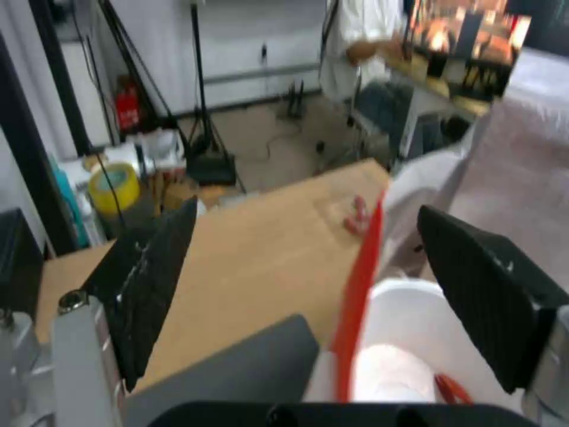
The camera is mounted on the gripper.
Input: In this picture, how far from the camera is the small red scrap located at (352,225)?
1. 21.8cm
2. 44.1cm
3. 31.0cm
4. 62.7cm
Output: 4. 62.7cm
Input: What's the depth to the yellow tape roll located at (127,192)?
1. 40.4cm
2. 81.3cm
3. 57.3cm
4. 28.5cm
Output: 2. 81.3cm
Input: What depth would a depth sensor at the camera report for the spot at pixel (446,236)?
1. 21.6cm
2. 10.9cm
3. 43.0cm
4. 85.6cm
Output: 2. 10.9cm
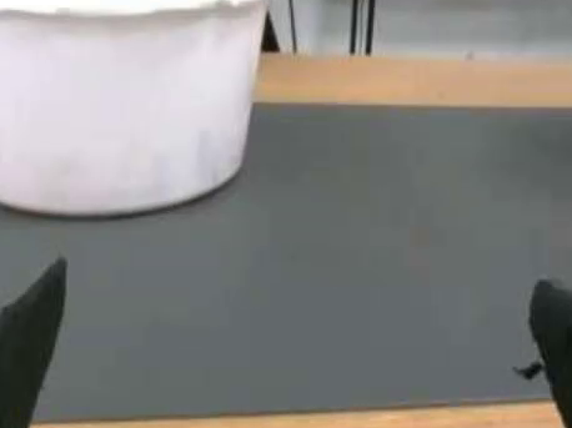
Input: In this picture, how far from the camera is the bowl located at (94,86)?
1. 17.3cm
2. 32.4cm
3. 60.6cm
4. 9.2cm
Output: 2. 32.4cm
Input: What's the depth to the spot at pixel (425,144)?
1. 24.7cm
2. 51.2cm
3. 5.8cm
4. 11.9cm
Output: 2. 51.2cm
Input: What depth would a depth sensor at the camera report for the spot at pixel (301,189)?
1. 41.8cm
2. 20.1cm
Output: 1. 41.8cm
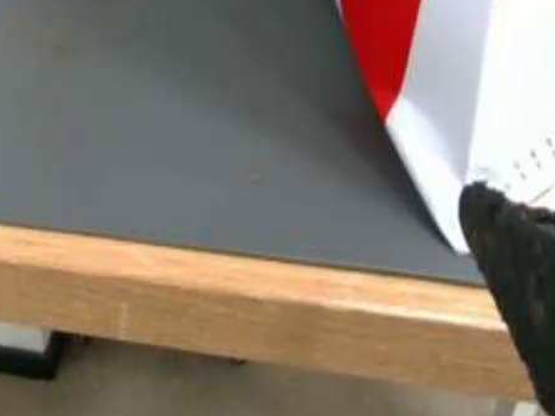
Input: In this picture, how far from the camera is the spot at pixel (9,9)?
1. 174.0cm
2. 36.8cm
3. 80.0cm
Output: 2. 36.8cm
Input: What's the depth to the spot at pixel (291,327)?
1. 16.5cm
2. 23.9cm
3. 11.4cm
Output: 2. 23.9cm
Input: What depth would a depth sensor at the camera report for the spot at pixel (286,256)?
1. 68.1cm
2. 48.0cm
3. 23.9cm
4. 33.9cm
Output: 3. 23.9cm
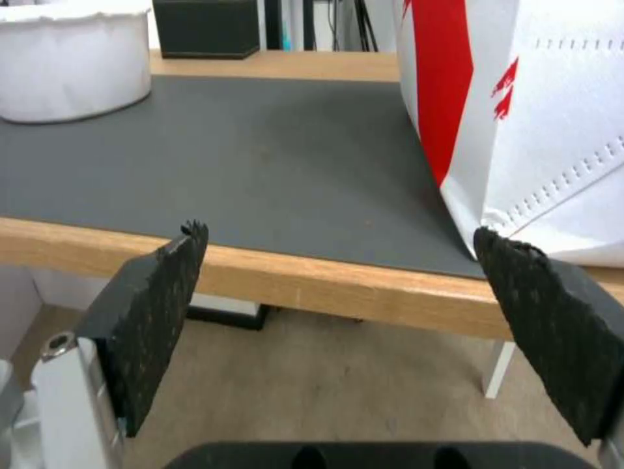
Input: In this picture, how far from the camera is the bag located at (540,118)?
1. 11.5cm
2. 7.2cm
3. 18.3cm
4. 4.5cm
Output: 3. 18.3cm
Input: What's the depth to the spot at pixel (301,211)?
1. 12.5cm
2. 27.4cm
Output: 2. 27.4cm
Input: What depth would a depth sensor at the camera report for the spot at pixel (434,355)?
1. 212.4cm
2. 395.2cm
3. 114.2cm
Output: 3. 114.2cm
